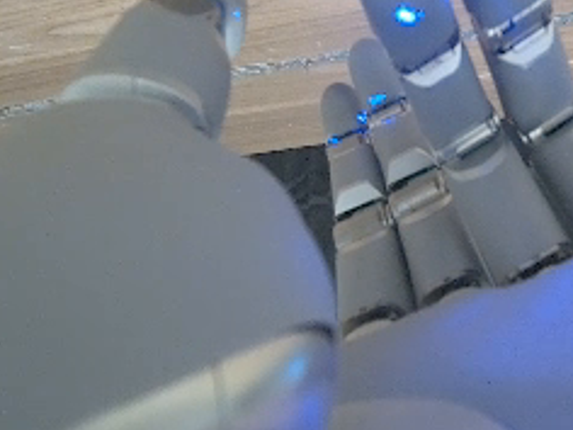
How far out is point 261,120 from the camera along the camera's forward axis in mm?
543

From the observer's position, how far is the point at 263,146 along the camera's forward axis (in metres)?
0.66

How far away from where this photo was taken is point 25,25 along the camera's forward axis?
34.3 cm

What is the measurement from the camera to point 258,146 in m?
0.66

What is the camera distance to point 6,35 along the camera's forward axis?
0.35 m

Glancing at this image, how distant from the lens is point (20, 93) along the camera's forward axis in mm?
456

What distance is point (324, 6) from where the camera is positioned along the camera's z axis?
12.34 inches

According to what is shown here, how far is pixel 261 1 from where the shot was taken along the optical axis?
30.9cm

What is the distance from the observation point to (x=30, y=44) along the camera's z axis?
0.37 metres
